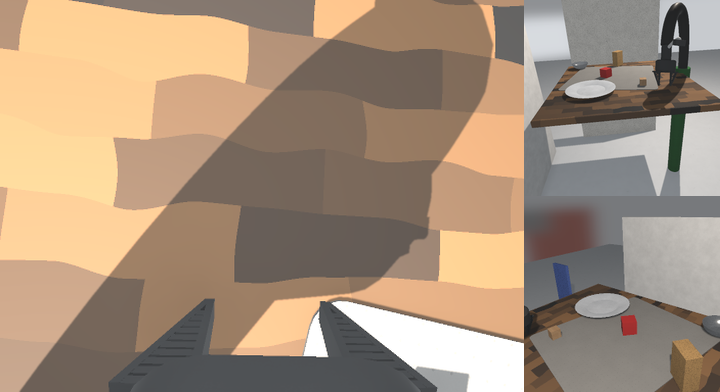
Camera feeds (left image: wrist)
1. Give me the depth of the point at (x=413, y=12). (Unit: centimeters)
21.8 cm
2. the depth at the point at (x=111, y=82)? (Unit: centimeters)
18.8 cm
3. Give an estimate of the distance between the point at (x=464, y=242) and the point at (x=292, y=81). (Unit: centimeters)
13.7 cm
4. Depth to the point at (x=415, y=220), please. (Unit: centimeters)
21.0 cm
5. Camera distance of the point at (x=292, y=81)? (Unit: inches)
8.0 in
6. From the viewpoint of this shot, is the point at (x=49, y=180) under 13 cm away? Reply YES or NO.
NO
